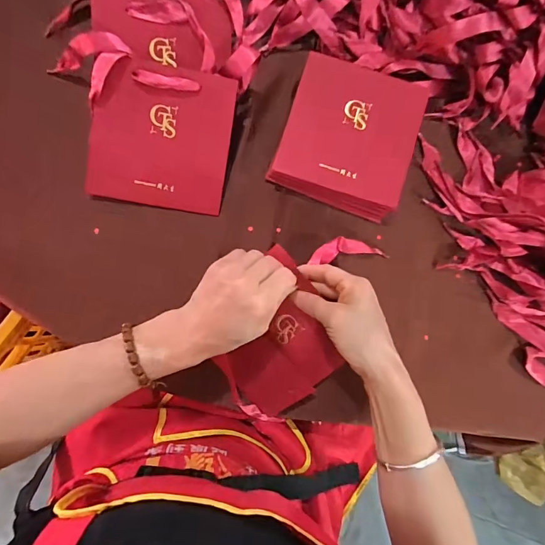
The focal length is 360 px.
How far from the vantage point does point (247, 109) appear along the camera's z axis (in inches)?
16.32

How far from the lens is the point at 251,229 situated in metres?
0.40

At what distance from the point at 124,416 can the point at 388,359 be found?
0.980ft

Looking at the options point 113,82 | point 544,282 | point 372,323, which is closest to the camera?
point 372,323

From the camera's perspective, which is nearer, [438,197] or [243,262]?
[243,262]

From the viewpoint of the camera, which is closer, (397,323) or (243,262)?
(243,262)

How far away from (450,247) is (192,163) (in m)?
0.30

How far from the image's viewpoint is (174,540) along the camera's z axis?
0.617 ft

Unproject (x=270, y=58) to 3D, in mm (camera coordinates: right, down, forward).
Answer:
(-3, -255, 431)

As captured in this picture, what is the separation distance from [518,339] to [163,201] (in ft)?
1.41

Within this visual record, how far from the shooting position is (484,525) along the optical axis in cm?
88.7

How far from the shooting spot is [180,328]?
0.30 meters

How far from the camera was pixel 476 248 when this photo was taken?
0.42 m

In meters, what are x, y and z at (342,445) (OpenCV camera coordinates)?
(0.099, 0.247, 0.514)

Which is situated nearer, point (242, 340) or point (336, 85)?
point (242, 340)

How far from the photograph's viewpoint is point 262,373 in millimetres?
387

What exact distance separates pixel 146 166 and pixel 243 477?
34.2 centimetres

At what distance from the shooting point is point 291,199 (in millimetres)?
413

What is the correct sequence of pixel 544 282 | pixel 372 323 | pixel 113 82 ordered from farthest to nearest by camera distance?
pixel 544 282 → pixel 113 82 → pixel 372 323

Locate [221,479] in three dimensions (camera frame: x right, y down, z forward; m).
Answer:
(-0.051, 0.208, 0.362)

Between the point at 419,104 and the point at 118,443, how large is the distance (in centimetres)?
49.5

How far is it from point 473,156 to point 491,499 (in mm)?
877

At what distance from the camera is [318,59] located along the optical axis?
39.1 centimetres
